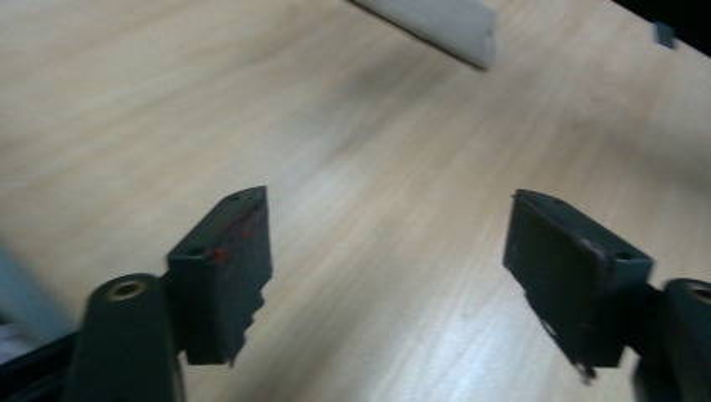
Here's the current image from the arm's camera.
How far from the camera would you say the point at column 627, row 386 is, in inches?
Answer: Approx. 7.1 in.
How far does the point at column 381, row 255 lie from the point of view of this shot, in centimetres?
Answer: Approx. 18.9 cm.
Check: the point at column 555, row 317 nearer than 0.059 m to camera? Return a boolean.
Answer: False
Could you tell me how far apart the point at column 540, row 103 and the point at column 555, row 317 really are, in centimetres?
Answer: Approx. 24.7 cm.
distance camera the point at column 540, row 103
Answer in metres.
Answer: Approx. 0.282 m.
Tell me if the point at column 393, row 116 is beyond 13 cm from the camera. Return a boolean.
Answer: True
